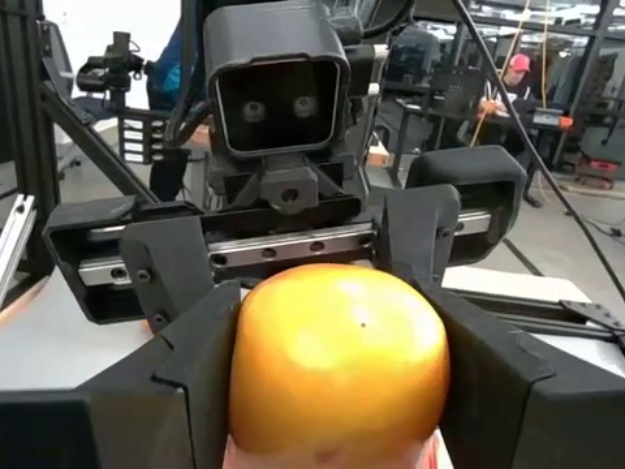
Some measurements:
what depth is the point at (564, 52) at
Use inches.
161.8 inches
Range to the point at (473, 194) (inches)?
6.9 inches
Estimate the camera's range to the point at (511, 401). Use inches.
2.6 inches
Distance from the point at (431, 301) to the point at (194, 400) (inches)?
2.1 inches
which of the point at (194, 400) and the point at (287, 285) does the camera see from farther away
the point at (287, 285)
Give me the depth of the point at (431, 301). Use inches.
3.7 inches
